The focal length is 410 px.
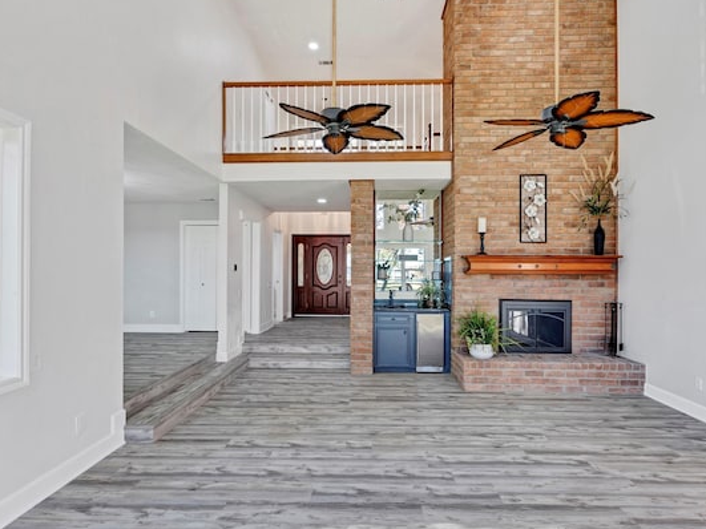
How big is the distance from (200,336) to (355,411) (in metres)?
3.82

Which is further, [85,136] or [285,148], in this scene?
[285,148]

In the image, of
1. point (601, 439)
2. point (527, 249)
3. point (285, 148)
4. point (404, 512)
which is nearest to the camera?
point (404, 512)

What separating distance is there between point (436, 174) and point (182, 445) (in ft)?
13.4

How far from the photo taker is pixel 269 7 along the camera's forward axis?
5.95m

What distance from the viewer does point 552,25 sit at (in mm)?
5126

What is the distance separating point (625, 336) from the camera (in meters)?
4.93

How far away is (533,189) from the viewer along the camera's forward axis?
202 inches

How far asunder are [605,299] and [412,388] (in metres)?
2.64

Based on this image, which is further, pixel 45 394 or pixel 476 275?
pixel 476 275

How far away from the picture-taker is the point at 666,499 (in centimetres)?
252

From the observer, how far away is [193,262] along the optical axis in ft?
24.3

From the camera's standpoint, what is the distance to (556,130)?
131 inches

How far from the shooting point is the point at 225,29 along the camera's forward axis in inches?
217

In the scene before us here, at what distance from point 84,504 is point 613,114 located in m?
4.37

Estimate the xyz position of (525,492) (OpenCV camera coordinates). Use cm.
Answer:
(108, 143, 259)

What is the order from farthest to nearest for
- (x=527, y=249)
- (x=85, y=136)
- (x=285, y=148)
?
1. (x=285, y=148)
2. (x=527, y=249)
3. (x=85, y=136)

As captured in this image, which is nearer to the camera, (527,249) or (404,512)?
(404,512)

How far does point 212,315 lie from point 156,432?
13.8ft

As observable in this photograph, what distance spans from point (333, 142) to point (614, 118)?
2203mm

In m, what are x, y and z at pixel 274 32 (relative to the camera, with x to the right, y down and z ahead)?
(-1.25, -3.69, 6.60)

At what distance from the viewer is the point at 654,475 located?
2.81 metres

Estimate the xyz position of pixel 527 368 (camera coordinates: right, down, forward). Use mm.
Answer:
(1985, 1189, 4713)
